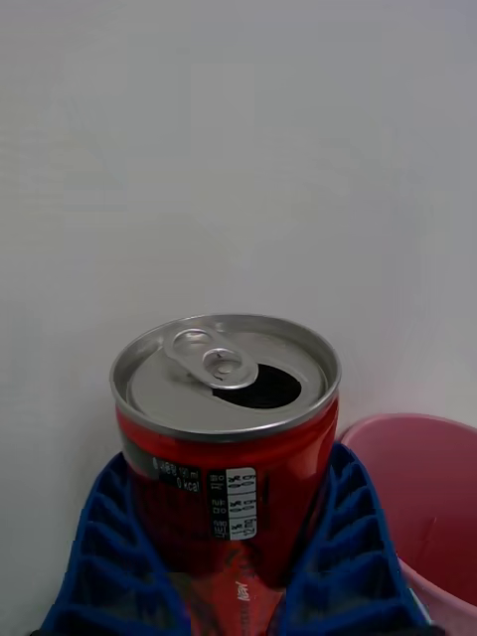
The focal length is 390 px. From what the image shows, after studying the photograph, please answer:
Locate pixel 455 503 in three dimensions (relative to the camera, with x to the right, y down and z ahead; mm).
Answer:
(186, 156, 329)

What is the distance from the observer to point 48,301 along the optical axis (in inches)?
5.60

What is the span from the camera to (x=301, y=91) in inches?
6.75

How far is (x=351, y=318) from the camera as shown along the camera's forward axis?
0.25 metres

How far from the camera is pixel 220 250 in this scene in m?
0.18

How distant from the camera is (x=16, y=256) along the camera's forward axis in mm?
132

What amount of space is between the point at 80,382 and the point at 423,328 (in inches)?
10.32

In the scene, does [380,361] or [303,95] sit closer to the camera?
[303,95]

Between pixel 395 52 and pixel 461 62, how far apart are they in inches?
2.42

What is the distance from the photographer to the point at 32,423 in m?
0.15

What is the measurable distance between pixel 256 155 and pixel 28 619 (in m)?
0.24

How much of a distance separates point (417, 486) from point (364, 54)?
0.32 m

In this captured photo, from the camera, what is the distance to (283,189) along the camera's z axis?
184 millimetres

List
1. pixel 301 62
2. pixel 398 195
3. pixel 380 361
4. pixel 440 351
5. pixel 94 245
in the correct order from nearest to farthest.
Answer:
pixel 94 245 < pixel 301 62 < pixel 398 195 < pixel 380 361 < pixel 440 351

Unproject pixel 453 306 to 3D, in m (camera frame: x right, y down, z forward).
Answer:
(0.183, -0.011, 0.327)

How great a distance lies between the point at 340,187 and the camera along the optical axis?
20.4 centimetres

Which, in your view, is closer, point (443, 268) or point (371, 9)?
point (371, 9)

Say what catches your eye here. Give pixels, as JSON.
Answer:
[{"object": "can", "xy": [227, 437]}]
